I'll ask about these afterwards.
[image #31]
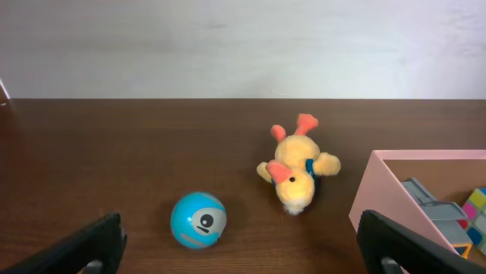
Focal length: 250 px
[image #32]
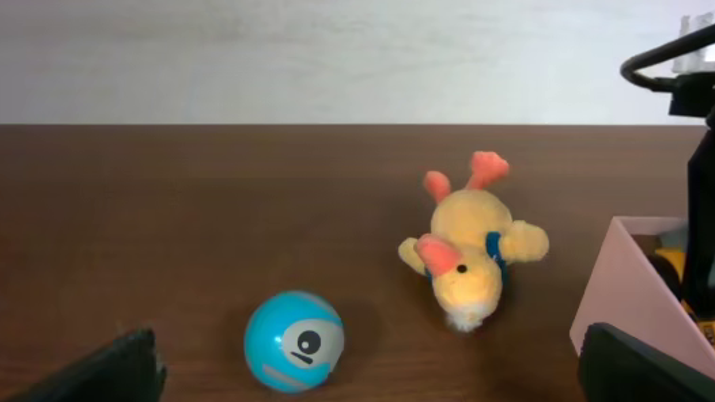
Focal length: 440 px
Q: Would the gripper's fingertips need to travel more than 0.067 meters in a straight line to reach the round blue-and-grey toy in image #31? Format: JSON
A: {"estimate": true}
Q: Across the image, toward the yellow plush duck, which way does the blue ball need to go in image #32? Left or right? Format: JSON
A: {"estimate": "right"}
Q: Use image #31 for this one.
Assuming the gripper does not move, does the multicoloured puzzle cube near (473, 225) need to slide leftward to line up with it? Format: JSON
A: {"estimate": true}
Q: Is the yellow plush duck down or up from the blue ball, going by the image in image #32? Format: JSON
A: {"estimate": "up"}
